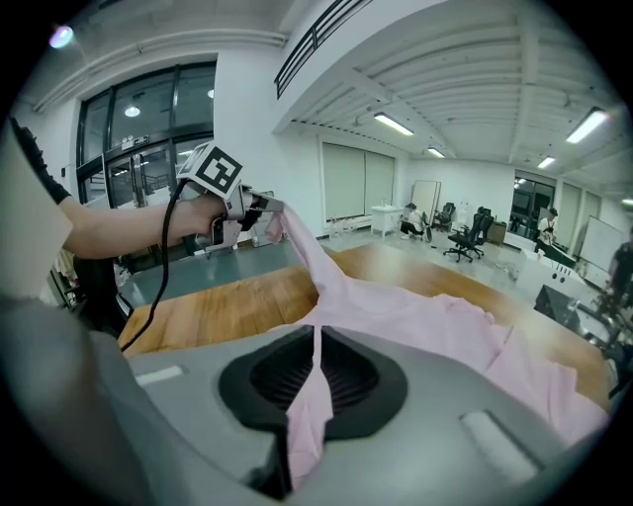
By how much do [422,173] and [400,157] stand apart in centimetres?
112.1

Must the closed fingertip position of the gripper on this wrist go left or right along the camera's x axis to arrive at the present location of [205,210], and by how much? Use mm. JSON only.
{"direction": "left", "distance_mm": 168}

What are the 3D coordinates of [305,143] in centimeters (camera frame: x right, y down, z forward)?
(-29.7, -254.5, 300.7)

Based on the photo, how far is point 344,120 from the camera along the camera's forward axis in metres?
2.609

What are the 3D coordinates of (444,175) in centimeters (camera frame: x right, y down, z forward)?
(464.4, -284.7, 410.4)

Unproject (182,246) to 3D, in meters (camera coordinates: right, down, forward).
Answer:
(-3.029, -0.141, 2.651)

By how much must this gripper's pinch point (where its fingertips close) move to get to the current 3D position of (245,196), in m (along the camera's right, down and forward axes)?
(-0.112, -0.147, 0.117)

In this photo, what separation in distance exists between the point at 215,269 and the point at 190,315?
7.726ft

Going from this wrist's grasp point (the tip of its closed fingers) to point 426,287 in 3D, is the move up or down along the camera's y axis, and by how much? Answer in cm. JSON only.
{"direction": "down", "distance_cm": 4.2}

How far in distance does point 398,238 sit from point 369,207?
5.494 feet

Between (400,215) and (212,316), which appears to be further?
(400,215)

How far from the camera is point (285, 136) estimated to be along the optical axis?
2.728 metres

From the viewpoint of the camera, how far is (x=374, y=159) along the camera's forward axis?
4.376m

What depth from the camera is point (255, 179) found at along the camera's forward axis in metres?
2.767

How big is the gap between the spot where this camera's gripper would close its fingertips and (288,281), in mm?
338

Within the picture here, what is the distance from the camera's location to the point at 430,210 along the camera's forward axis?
4784 millimetres

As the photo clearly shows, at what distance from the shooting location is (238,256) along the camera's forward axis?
103.42 inches

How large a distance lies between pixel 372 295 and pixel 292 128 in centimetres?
379.7

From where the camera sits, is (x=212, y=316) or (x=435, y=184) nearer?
(x=212, y=316)

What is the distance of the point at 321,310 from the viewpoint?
289 mm

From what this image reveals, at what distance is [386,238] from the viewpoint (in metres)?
3.820

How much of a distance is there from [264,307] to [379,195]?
566.8 centimetres

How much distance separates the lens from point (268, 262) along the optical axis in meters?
2.374

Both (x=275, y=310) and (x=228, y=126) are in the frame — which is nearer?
(x=275, y=310)

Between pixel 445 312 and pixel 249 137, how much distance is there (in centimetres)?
364.9

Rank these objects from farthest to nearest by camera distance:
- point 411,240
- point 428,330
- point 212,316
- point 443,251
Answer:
point 411,240
point 443,251
point 212,316
point 428,330

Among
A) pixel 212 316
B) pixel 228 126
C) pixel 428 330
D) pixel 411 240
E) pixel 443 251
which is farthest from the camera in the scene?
pixel 411 240
